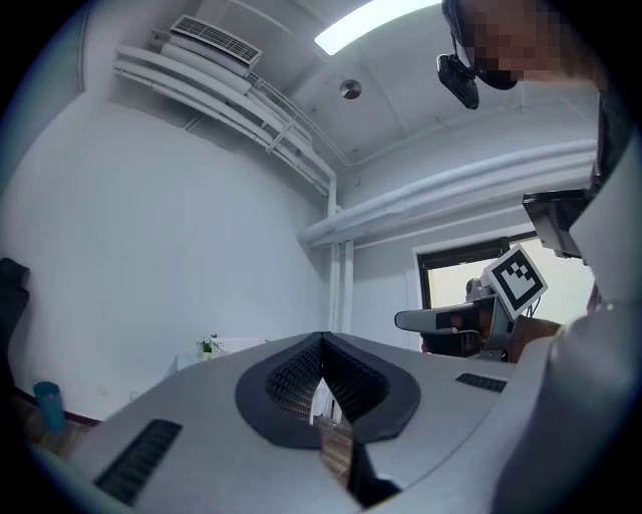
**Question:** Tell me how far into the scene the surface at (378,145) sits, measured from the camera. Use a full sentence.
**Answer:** From the lens, the surface at (378,145) is about 1745mm away.

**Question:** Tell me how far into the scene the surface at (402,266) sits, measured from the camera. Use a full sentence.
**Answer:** From the lens, the surface at (402,266) is about 1381mm away.

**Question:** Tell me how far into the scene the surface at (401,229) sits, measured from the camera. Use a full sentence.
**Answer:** From the lens, the surface at (401,229) is about 1492mm away.

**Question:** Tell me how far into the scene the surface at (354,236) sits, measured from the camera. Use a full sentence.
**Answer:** From the lens, the surface at (354,236) is about 1554mm away.

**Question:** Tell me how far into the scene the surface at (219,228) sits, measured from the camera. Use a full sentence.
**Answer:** From the lens, the surface at (219,228) is about 1143mm away.

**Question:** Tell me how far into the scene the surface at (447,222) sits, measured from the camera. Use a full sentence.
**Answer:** From the lens, the surface at (447,222) is about 1188mm away.

